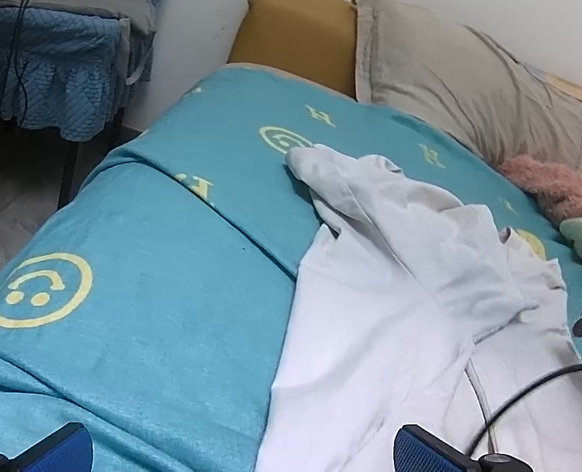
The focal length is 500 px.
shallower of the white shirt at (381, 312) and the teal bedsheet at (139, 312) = teal bedsheet
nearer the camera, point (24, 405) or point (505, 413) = point (24, 405)
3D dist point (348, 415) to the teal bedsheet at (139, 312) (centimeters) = 13.1
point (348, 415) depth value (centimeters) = 24.5
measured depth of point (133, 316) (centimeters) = 27.2
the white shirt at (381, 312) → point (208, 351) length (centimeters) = 12.6
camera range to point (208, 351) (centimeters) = 26.7
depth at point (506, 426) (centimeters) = 28.9
